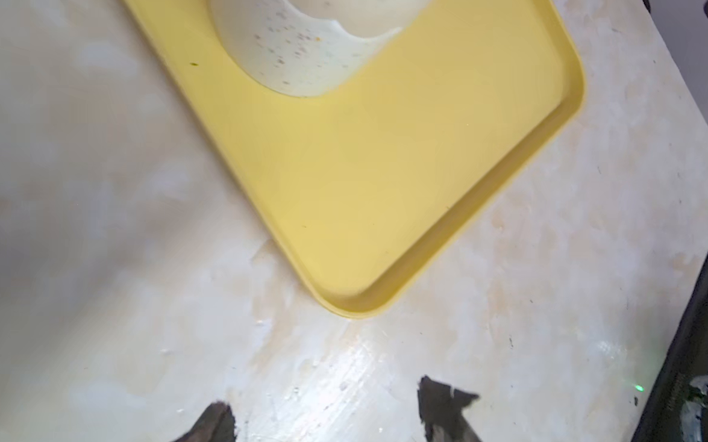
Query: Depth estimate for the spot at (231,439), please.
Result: about 92 mm
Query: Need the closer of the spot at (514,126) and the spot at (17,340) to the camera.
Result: the spot at (17,340)
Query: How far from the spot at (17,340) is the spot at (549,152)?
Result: about 331 mm
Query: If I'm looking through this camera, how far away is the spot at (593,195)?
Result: about 330 mm
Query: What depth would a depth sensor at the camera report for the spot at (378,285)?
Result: about 224 mm
